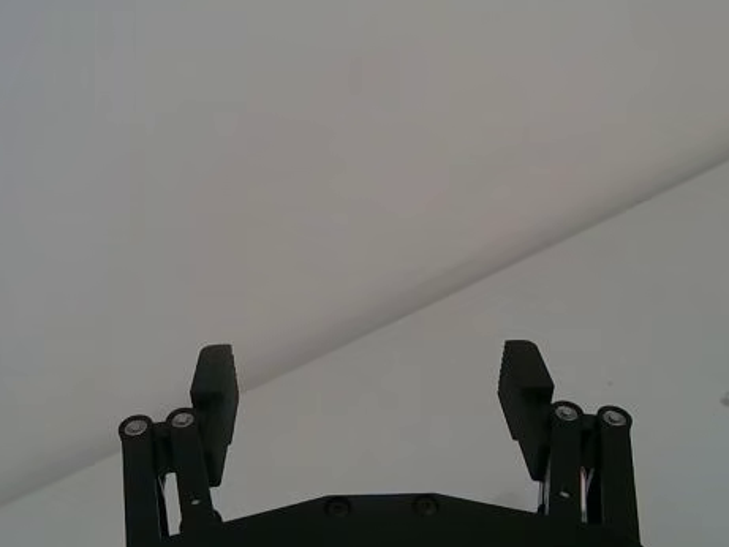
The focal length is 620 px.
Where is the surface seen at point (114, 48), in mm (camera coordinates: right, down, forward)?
(-120, -108, 297)

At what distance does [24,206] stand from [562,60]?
34.2 cm

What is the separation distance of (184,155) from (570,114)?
0.272 metres

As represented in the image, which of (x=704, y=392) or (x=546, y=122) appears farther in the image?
(x=546, y=122)

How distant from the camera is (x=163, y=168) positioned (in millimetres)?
332

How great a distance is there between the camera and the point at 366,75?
364 millimetres

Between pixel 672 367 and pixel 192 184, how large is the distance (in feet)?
0.907

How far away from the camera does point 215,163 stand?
34.5 cm

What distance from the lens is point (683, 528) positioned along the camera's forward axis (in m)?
0.247

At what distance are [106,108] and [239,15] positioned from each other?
0.268ft

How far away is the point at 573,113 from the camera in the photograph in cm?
44.9

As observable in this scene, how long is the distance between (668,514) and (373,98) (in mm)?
263

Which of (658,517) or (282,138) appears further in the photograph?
(282,138)

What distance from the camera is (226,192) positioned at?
35.5cm

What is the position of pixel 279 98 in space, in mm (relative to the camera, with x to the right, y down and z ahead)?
(-47, -97, 346)

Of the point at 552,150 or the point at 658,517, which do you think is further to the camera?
the point at 552,150

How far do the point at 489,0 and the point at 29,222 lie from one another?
11.37 inches

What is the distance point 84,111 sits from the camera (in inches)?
11.90

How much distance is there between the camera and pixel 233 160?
0.349 meters

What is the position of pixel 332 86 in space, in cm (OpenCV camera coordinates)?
(-1.8, -10.7, 35.7)

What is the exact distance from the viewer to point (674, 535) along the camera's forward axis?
24.5 centimetres
